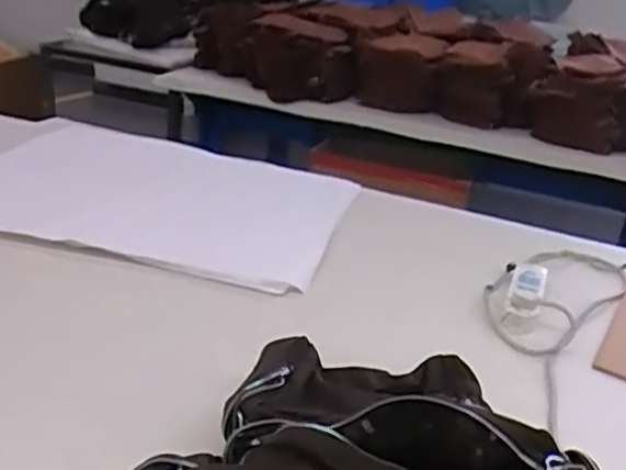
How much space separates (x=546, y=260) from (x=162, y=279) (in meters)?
0.66

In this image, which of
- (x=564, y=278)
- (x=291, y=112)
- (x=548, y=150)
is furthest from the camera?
(x=548, y=150)

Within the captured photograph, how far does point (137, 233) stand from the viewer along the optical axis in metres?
1.35

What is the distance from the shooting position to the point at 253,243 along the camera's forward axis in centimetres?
146.1

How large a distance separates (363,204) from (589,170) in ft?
4.87

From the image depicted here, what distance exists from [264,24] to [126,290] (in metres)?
1.65

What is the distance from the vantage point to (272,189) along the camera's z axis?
54.85 inches

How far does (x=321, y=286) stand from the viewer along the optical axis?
1011mm

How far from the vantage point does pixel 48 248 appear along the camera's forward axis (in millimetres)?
1037

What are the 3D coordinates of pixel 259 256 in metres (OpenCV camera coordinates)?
(-0.118, 0.047, 1.486)

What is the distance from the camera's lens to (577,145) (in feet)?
8.04

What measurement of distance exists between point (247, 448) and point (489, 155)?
2078 mm

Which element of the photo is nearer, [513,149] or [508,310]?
[508,310]

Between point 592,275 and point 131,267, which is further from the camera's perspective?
point 592,275

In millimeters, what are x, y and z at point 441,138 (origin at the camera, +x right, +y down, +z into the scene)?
(447, -334, 2359)

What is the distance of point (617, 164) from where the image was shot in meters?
2.38

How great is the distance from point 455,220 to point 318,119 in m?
1.03

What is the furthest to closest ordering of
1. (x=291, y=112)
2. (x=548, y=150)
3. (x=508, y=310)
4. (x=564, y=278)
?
(x=548, y=150) → (x=291, y=112) → (x=564, y=278) → (x=508, y=310)

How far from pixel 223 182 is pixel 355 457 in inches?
35.21

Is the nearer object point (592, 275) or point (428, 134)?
point (592, 275)

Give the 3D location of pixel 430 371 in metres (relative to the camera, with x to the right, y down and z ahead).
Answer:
(0.126, 0.147, 0.728)

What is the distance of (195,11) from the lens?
8.233ft

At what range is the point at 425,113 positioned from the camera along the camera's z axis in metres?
2.32
